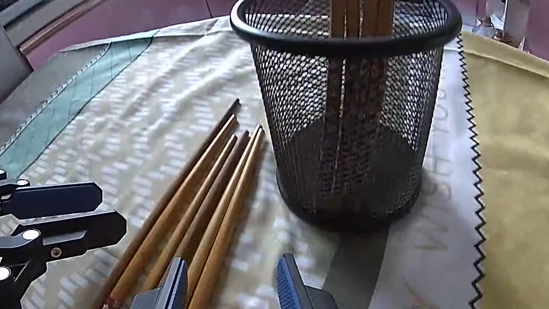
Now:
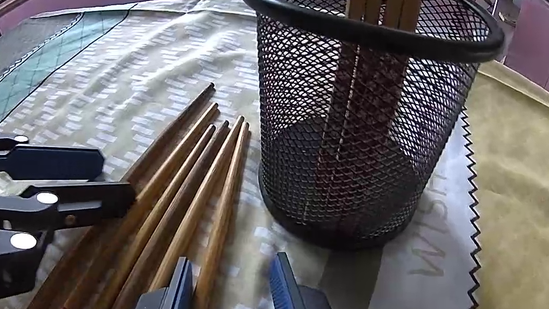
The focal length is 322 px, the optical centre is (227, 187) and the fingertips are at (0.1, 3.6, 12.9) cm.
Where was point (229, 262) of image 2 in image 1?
[253, 250]
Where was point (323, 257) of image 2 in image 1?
[334, 240]
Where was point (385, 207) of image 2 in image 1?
[385, 189]
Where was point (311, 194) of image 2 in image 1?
[317, 187]
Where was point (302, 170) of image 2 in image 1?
[307, 167]
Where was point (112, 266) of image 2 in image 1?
[151, 261]
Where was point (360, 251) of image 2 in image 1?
[368, 232]
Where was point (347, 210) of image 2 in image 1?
[351, 197]
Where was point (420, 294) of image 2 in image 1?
[425, 267]
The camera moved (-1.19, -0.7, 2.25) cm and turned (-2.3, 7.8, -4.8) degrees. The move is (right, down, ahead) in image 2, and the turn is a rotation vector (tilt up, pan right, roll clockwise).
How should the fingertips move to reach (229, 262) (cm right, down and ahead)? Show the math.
Same point in image 1: (253, 250)
Lens distortion: small
With the camera's turn undone = (253, 250) rotated by (2.3, -7.8, 4.8) degrees = (204, 237)
Shift in x = 204 − 229 = -25 px
Pixels from centre = 204 − 227 = -23 px
Depth = (focal length × move right − pixels from centre × move ahead) / shift = (322 × (-1.19) − (-23) × 2.25) / (-25) = (-383.18 − (-51.75)) / (-25) = -331.43 / (-25) = 13.3 cm
Right of the camera = (x − centre x) × depth / focal length = (229 − 227) × 13.3 / 322 = 0.1 cm
Down from the camera = (y − centre y) × depth / focal length = (262 − 187) × 13.3 / 322 = 3.1 cm
Offset = (right, down, depth) − fingertips = (0.1, 3.1, 13.3) − (0.1, 3.6, 12.9) = (0.0, -0.5, 0.4) cm
If I closed now, would that point be between the fingertips? yes
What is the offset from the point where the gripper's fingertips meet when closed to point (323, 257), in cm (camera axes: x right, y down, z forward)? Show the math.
Same point in image 1: (334, 240)
Lens distortion: small
With the camera's turn undone = (334, 240) rotated by (2.3, -7.8, 4.8) degrees = (283, 232)
Shift in x = 283 − 323 = -40 px
Pixels from centre = 283 − 227 = 56 px
Depth = (focal length × move right − pixels from centre × move ahead) / shift = (322 × (-1.19) − 56 × 2.25) / (-40) = (-383.18 − 126) / (-40) = -509.18 / (-40) = 12.7 cm
Right of the camera ≈ 4.0 cm
Down from the camera ≈ 2.9 cm
Offset = (right, down, depth) − fingertips = (4.0, 2.9, 12.7) − (0.1, 3.6, 12.9) = (3.9, -0.7, -0.2) cm
If I closed now, would that point be between the fingertips? maybe
